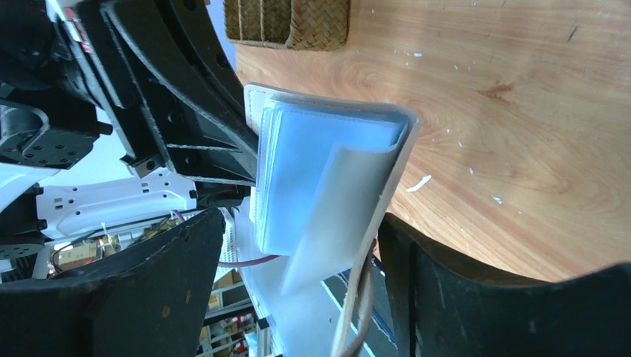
In the depth comparison of the spot at pixel x=383, y=265 and the spot at pixel x=239, y=134, the closer one is the spot at pixel x=383, y=265.
Measured from the camera, the spot at pixel x=314, y=91 is 41 centimetres away.
The straight-line distance between the spot at pixel x=163, y=49 and the spot at pixel x=239, y=134 is 5 centimetres.
